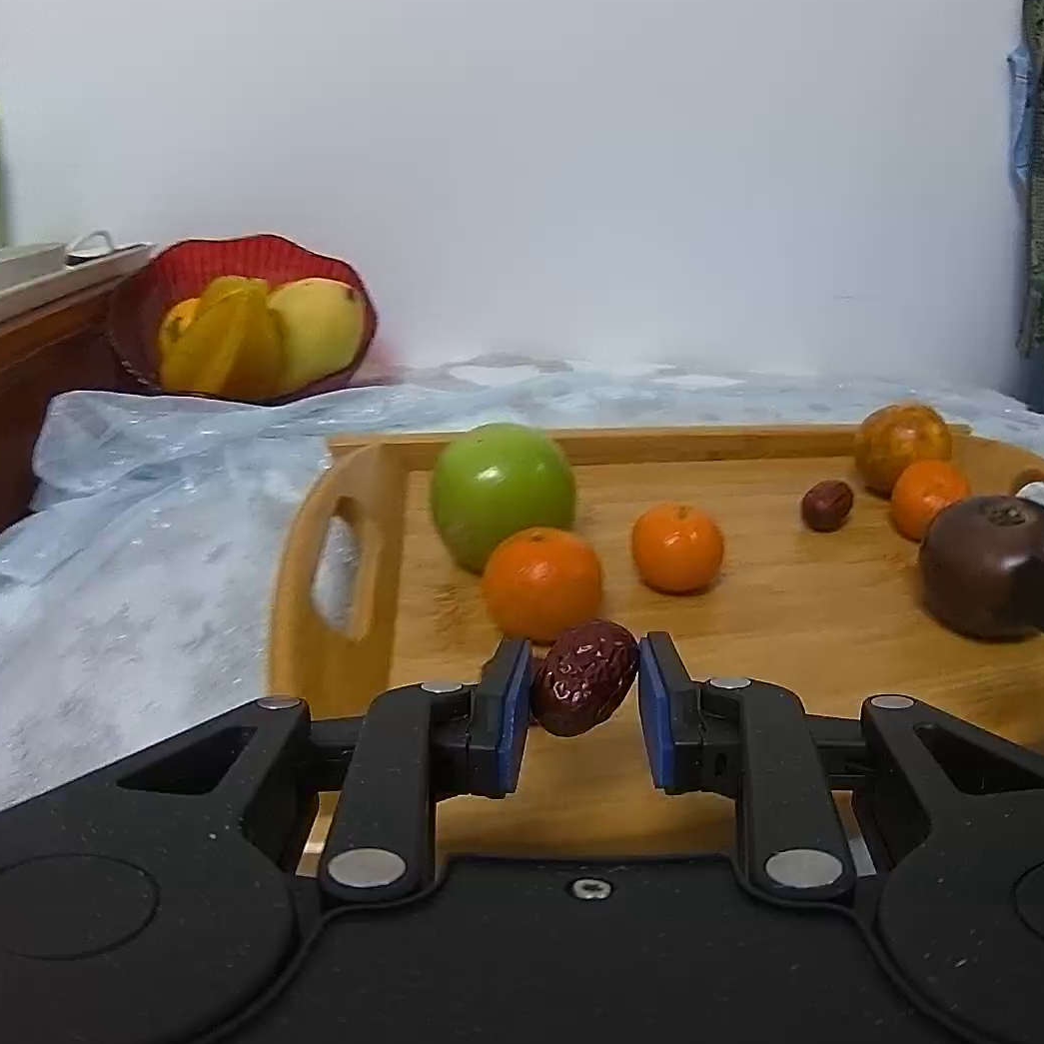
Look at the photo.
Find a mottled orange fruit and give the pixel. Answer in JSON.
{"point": [904, 445]}
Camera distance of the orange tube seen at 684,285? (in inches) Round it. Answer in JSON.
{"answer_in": null}
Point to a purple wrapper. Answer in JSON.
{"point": null}
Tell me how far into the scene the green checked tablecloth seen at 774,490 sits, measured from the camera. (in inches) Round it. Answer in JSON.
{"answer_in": null}
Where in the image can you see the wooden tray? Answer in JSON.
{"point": [794, 642]}
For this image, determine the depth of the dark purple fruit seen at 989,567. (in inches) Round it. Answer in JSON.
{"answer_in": 9}
